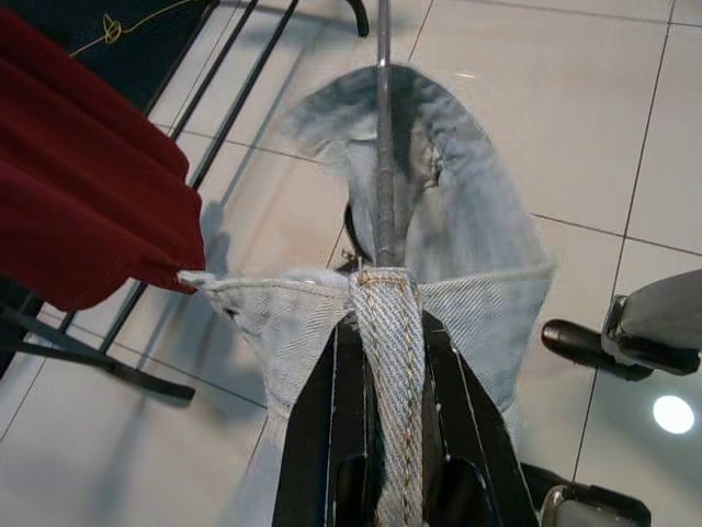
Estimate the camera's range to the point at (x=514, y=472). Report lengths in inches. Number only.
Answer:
2.6
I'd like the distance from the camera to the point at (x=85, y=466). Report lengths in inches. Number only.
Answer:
34.7
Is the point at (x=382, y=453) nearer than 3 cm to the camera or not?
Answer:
nope
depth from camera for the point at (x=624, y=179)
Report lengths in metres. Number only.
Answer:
0.882
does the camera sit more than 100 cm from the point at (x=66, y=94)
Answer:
nope
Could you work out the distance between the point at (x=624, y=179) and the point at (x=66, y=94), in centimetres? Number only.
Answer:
96.4
